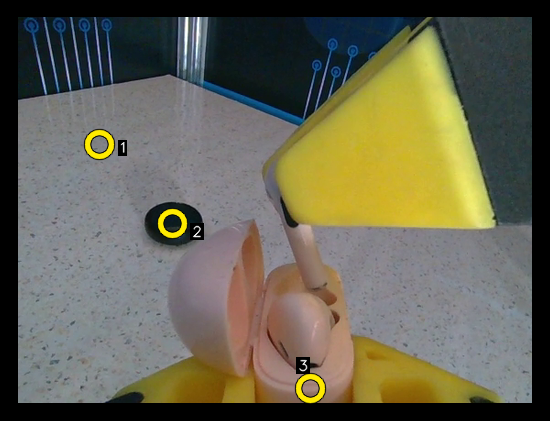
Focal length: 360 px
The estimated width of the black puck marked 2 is 4.8 cm.
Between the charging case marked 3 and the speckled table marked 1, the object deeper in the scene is the speckled table.
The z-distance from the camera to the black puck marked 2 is 30.6 cm.
